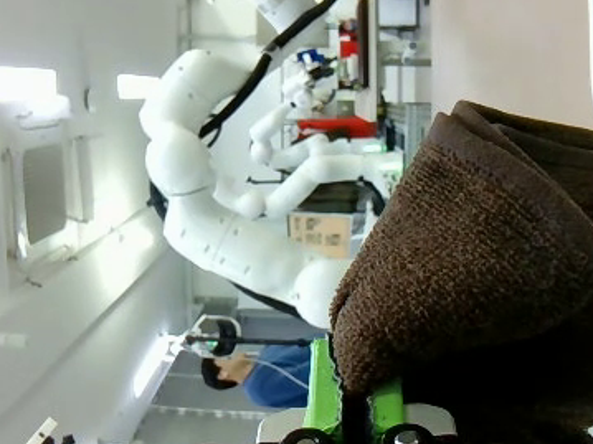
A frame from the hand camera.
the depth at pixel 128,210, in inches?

175.3 in.

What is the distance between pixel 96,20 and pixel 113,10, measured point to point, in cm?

30.5 cm.

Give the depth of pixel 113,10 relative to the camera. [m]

4.035 m.

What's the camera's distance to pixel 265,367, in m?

2.504 m.

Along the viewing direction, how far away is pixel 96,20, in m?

3.779 m.

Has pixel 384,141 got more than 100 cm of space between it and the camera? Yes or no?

Yes.

